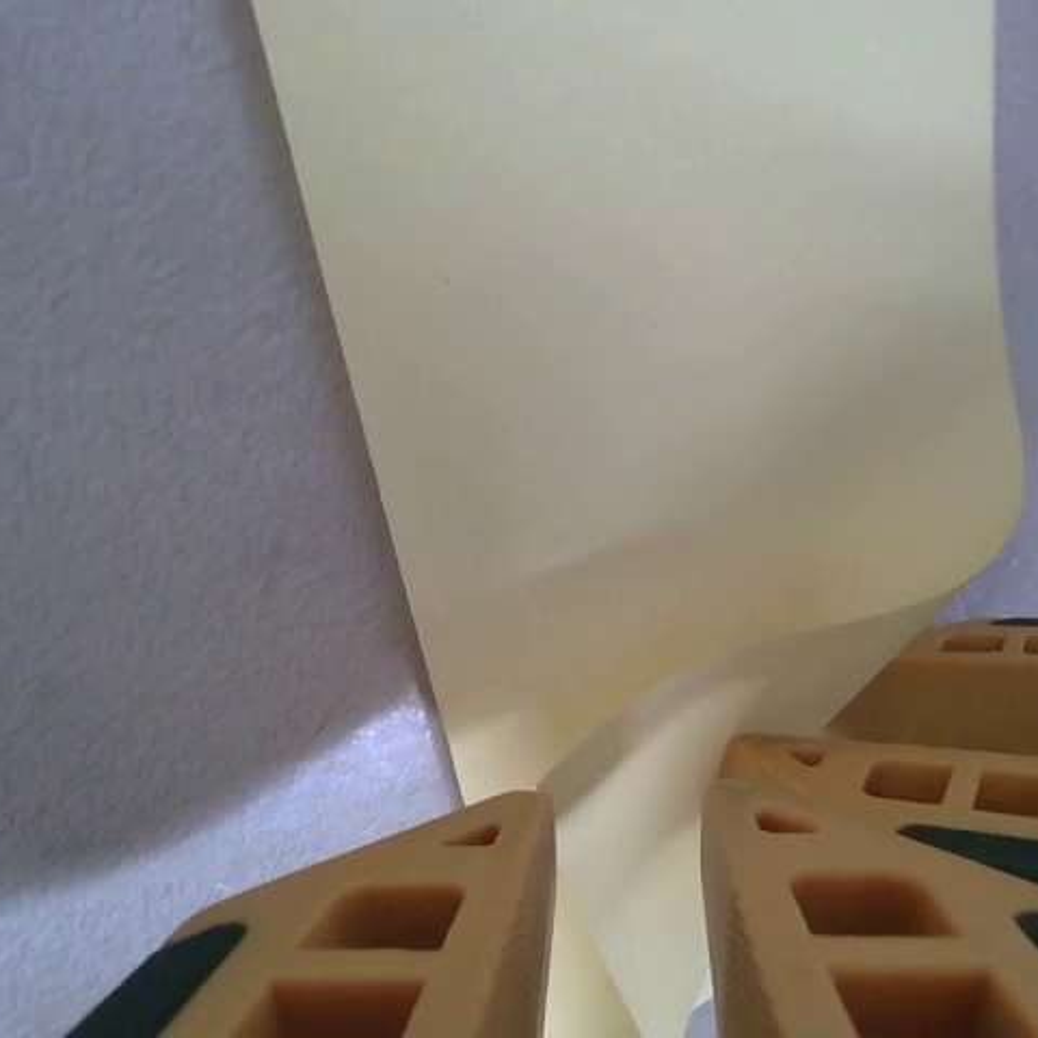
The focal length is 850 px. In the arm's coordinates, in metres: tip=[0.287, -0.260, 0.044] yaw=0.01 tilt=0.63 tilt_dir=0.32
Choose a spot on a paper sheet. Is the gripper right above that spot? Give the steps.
Paper sheet: at (658, 260)
Where the gripper would land: (504, 718)
Offset right in the picture ~ 0.024 m
Offset up in the picture ~ 0.061 m
Picture right, in the arm's axes = (cos(yaw), sin(yaw)) = (cos(0.01), sin(0.01)) = (1.000, 0.010)
Picture up, in the arm's axes = (-sin(yaw), cos(yaw)) = (-0.010, 1.000)
Move = offset right * picture right + offset up * picture up = 0.024 * (1.000, 0.010) + 0.061 * (-0.010, 1.000) = (0.023, 0.061) m
New position = tip + move = (0.287, -0.260) + (0.023, 0.061) = (0.310, -0.199) m
Length of the move = sqrt(0.023**2 + 0.061**2) = 0.065 m
Lined up (within 0.02 m)? 0.065 >= 0.02, so no
